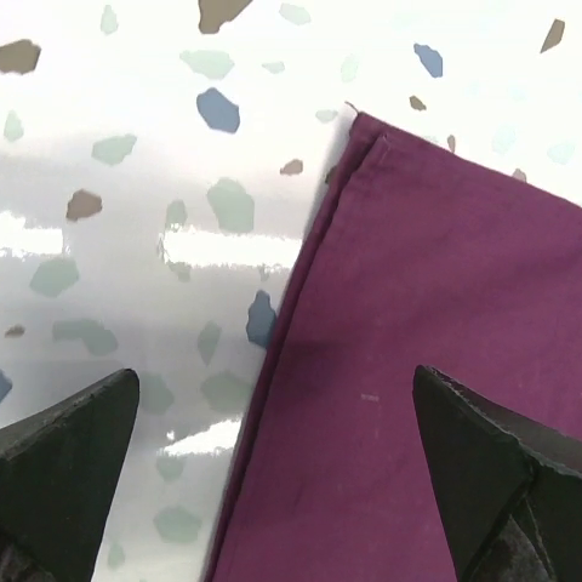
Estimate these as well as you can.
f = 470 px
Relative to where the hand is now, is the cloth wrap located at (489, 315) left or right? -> right
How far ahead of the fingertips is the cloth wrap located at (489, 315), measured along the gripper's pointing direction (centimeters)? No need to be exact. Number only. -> 5
